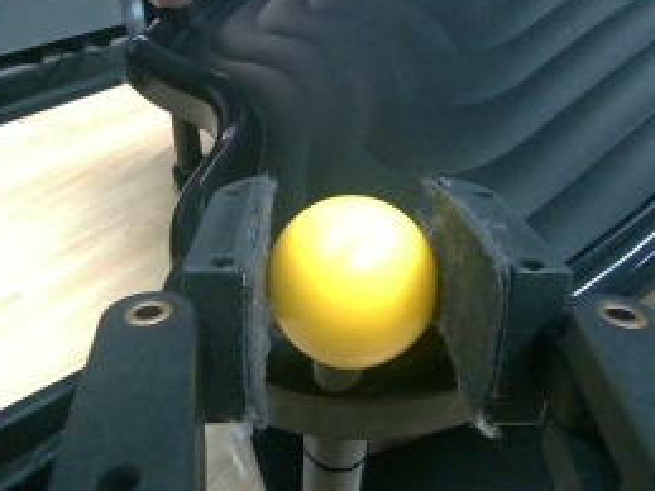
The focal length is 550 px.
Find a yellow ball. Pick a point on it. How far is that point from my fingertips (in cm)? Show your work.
Where the fingertips would meet: pixel (348, 244), depth ≈ 11.4 cm
Yellow ball: pixel (350, 269), depth ≈ 8.5 cm
Ahead = object depth - fingertip depth = 8.5 - 11.4 = -2.9 cm
Right of the fingertips ≈ -0.2 cm
Down from the fingertips ≈ 0.2 cm
Total distance = √(ahead² + right² + down²) = √((-2.9)² + (-0.2)² + 0.2²) = 2.9 cm
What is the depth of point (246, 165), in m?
0.176
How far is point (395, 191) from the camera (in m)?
0.150
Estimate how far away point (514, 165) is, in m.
0.142
